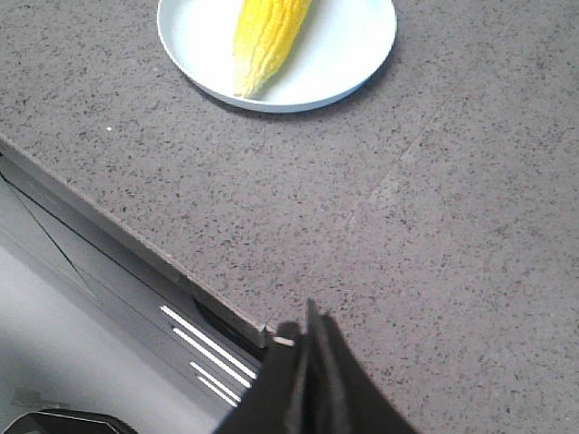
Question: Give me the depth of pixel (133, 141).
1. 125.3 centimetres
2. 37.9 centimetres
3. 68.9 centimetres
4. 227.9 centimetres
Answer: 2

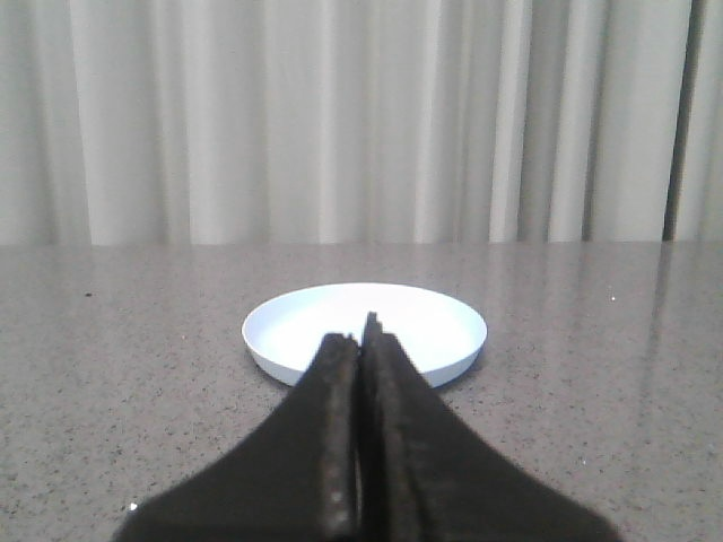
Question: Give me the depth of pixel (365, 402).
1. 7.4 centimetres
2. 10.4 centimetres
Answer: 2

